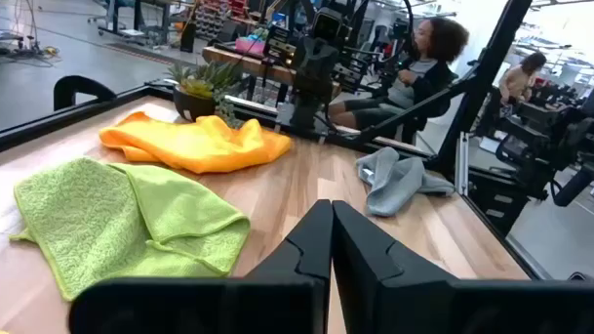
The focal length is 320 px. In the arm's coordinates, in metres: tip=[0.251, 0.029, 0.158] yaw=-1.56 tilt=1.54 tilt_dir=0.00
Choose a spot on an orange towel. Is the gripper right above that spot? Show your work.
Orange towel: at (202, 146)
Spot straight below the gripper: below the picture
Error right in the picture ≈ -0.144 m
Error up in the picture ≈ 0.379 m
Picture right, in the arm's axes = (cos(yaw), sin(yaw)) = (cos(-1.56), sin(-1.56)) = (0.011, -1.000)
Picture up, in the arm's axes = (-sin(yaw), cos(yaw)) = (1.000, 0.011)
Move = error right · picture right + error up · picture up = -0.144 · (0.011, -1.000) + 0.379 · (1.000, 0.011) = (0.377, 0.148) m
Target = tip + move = (0.251, 0.029) + (0.377, 0.148) = (0.628, 0.177) m
Distance to move = √(0.377² + 0.148²) = 0.405 m
Lined up (within 0.02 m)? 0.405 ≥ 0.02, so no
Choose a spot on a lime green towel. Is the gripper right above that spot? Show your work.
Lime green towel: at (126, 221)
Spot straight below the gripper: below the picture
Error right in the picture ≈ -0.155 m
Error up in the picture ≈ 0.173 m
Picture right, in the arm's axes = (cos(yaw), sin(yaw)) = (cos(-1.56), sin(-1.56)) = (0.011, -1.000)
Picture up, in the arm's axes = (-sin(yaw), cos(yaw)) = (1.000, 0.011)
Move = error right · picture right + error up · picture up = -0.155 · (0.011, -1.000) + 0.173 · (1.000, 0.011) = (0.171, 0.157) m
Target = tip + move = (0.251, 0.029) + (0.171, 0.157) = (0.422, 0.186) m
Distance to move = √(0.171² + 0.157²) = 0.232 m
Lined up (within 0.02 m)? 0.232 ≥ 0.02, so no
